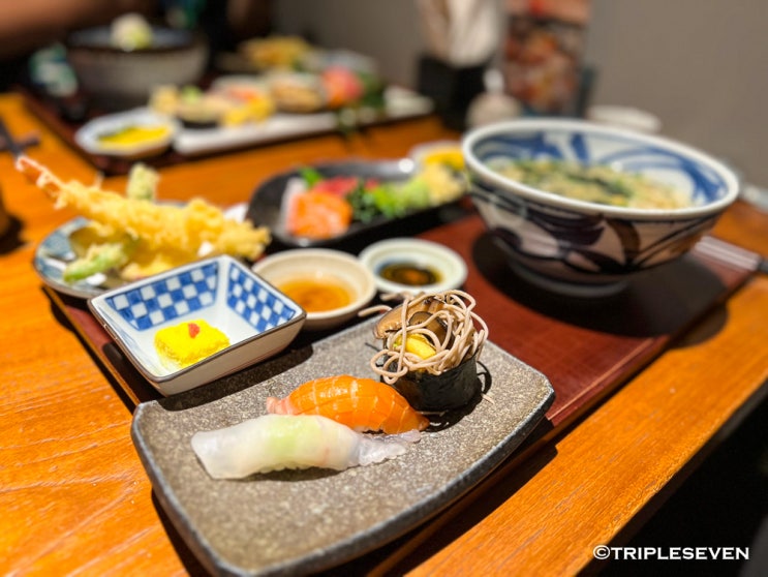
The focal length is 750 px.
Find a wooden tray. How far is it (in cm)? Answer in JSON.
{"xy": [538, 317], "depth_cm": 41.5}
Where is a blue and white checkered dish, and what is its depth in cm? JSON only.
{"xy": [198, 300], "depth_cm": 38.7}
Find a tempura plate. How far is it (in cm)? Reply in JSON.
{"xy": [65, 253], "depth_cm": 42.3}
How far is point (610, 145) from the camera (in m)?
0.479
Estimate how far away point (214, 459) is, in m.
0.295
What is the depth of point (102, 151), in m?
0.565
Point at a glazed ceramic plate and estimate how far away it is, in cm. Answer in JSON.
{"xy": [290, 126], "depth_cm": 67.5}
